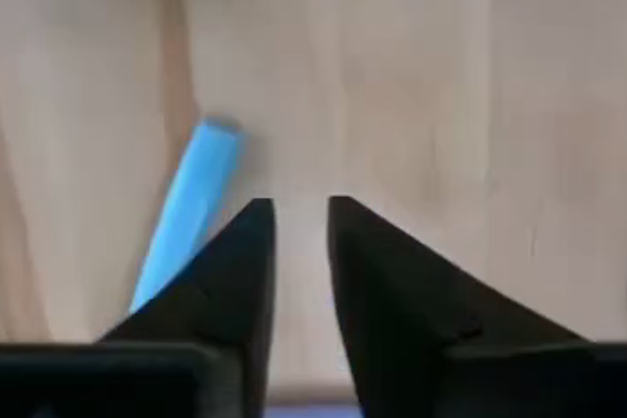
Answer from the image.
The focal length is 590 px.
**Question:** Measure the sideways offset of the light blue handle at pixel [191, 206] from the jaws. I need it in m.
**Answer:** left 0.03

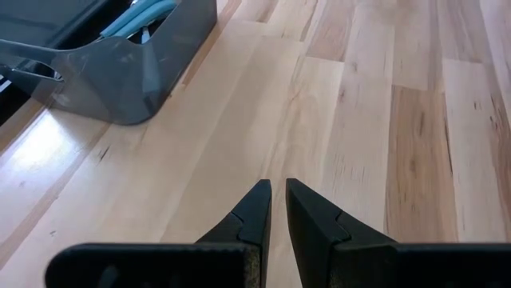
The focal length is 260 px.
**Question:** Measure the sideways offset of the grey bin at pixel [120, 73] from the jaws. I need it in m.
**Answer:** left 0.10

